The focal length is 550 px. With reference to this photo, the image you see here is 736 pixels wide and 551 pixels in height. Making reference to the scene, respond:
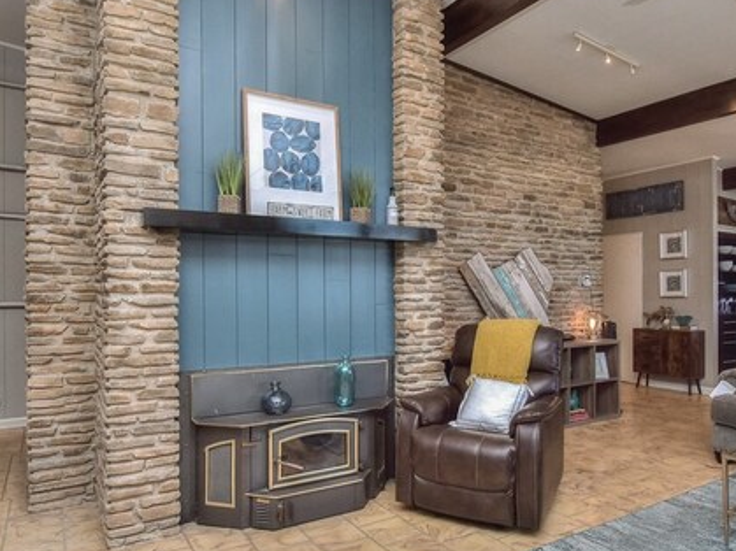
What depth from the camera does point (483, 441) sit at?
2.82 m

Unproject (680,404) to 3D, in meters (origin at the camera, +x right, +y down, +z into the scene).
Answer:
(3.46, 1.43, 5.69)

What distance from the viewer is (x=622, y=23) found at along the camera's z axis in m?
4.03

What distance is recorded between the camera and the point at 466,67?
517 cm

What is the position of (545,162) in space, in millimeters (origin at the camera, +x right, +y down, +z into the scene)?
(1926, -1219, 5802)

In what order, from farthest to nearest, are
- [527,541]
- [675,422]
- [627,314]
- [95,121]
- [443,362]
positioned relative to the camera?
[627,314] > [675,422] > [443,362] > [95,121] > [527,541]

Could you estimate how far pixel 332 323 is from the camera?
3.57 meters

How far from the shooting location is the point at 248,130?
10.9 ft

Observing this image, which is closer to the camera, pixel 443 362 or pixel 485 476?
pixel 485 476

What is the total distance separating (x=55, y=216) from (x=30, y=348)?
0.80 m

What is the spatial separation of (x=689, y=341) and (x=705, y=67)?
3115mm

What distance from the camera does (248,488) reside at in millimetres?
2966

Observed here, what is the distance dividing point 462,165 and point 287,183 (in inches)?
92.2

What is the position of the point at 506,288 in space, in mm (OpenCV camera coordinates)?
(1338, 128, 5131)

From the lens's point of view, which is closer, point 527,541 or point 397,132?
point 527,541

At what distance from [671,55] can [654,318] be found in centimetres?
344

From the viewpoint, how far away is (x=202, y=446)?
3.02 meters

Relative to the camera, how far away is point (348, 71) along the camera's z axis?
3739 millimetres

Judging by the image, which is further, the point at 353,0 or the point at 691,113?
the point at 691,113

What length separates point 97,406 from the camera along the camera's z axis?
3315 millimetres

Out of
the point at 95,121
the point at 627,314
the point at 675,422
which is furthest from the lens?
the point at 627,314

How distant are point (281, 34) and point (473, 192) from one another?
95.8 inches

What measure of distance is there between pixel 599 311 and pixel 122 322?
16.3ft
